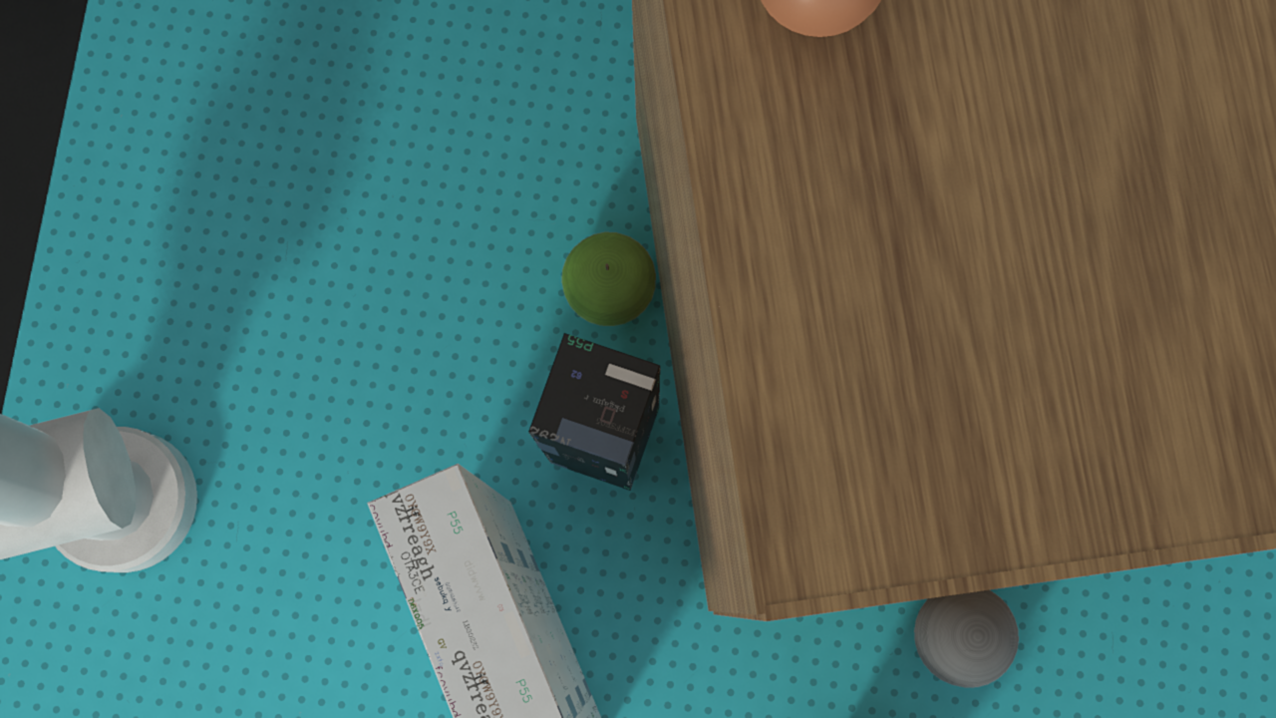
Is the ball located at <966, 637> more in the foreground than the spot at pixel <943, 66>?

no

Could you estimate how far the box located at <597, 411> is from the camera?

870 millimetres

How far is the box located at <597, 411> away from the ball located at <966, 637>?

316 millimetres

What depth would a depth sensor at the camera report for the spot at pixel <10, 301>?

2008 millimetres

How far away from the viewer does the spot at pixel <1143, 687> sit?

1025 millimetres

Pick the farther one: the spot at pixel <721, 222> or the spot at pixel <226, 467>.

the spot at pixel <226, 467>

The spot at pixel <10, 301> from the spot at pixel <1143, 687>, distance?

1657 millimetres

